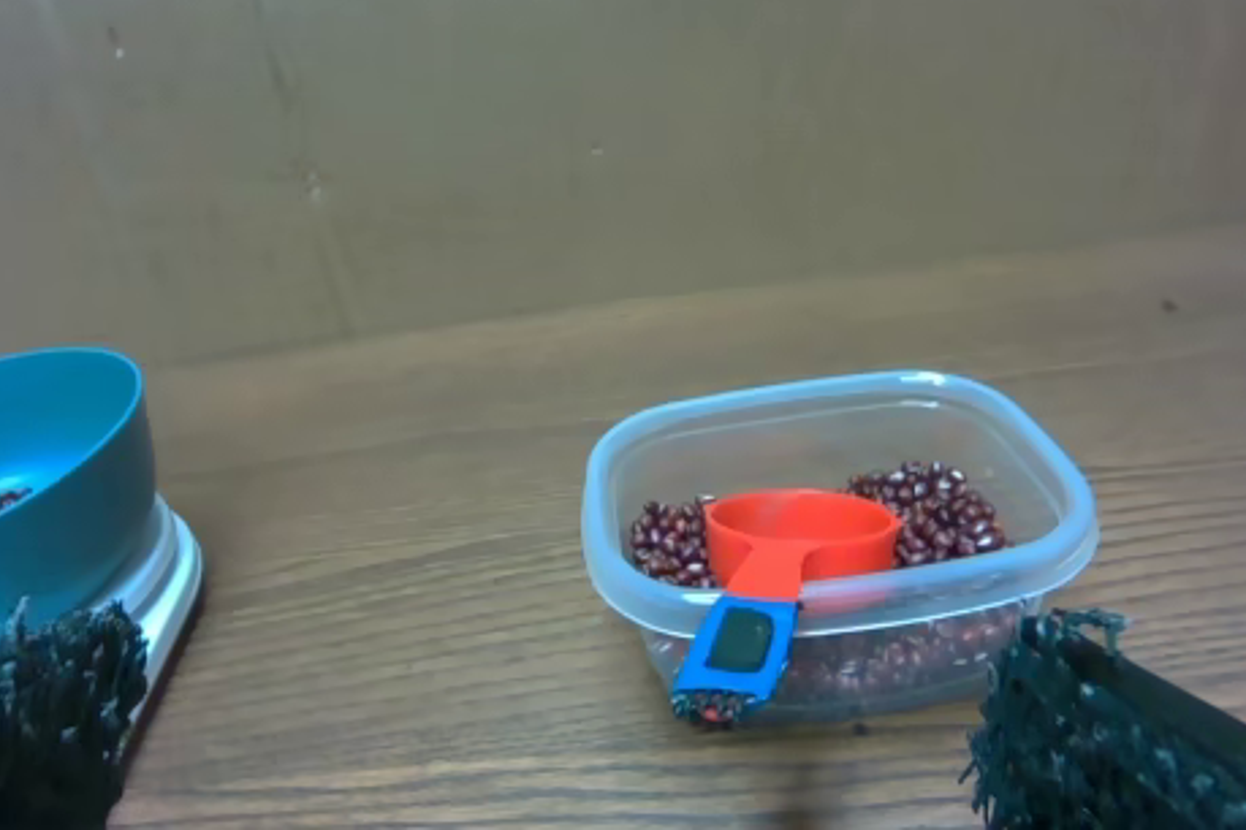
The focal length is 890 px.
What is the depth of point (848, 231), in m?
0.609
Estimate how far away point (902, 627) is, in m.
0.259
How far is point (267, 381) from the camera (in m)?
0.604
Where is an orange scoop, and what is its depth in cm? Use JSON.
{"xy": [788, 516], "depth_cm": 31.5}
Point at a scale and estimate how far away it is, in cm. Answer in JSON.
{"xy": [156, 584], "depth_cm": 36.7}
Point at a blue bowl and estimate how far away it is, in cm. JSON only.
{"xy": [28, 419], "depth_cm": 42.3}
